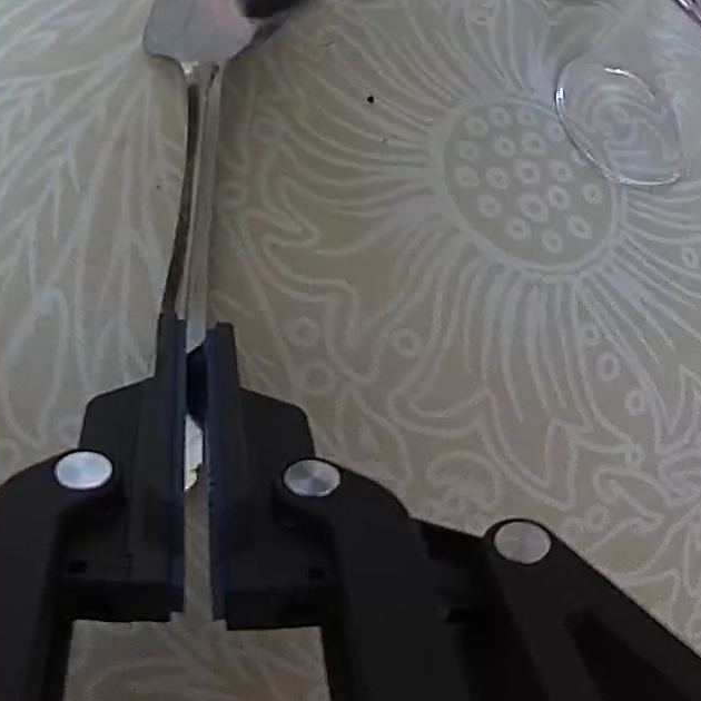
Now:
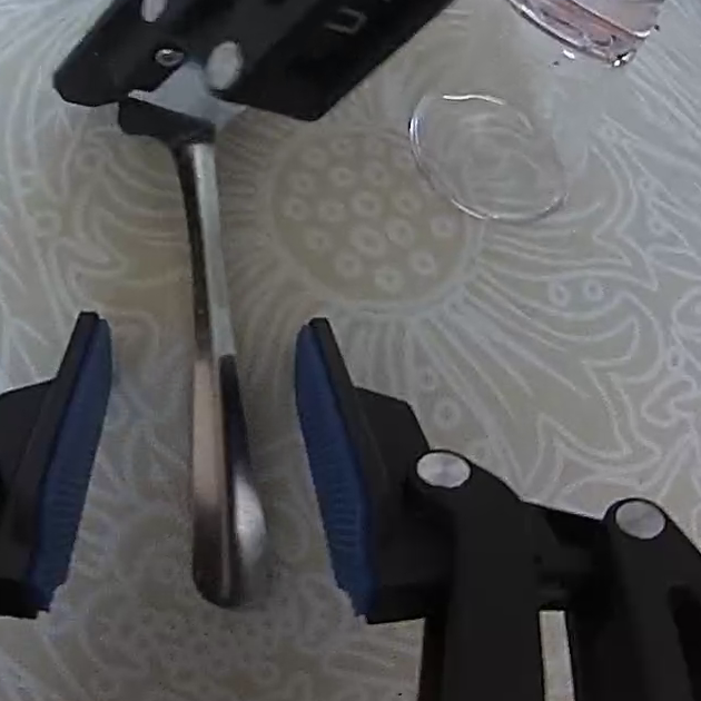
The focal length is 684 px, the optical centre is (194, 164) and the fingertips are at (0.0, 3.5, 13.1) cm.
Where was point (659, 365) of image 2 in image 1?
out of view
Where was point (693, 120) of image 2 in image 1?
out of view
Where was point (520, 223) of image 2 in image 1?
[653, 190]
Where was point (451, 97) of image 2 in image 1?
[588, 70]
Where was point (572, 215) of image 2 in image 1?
[694, 183]
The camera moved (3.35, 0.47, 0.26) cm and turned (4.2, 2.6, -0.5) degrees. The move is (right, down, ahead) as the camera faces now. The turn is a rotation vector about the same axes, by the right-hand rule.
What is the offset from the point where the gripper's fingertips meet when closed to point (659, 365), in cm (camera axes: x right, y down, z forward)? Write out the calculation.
In image 1: out of view, so can't triangulate
Estimated depth ≈ 12.4 cm
Right of the camera ≈ 10.5 cm
Down from the camera ≈ 4.6 cm
From the fingertips = (right, down, depth) - fingertips = (10.5, 4.6, 12.4) - (0.0, 3.5, 13.1) = (10.5, 1.1, -0.7) cm
Between the fingers? no
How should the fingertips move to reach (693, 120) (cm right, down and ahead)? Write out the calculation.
In image 1: out of view, so can't triangulate
Estimated depth ≈ 16.5 cm
Right of the camera ≈ 15.0 cm
Down from the camera ≈ -1.3 cm
From the fingertips = (right, down, depth) - fingertips = (15.0, -1.3, 16.5) - (0.0, 3.5, 13.1) = (15.0, -4.8, 3.4) cm
Between the fingers? no
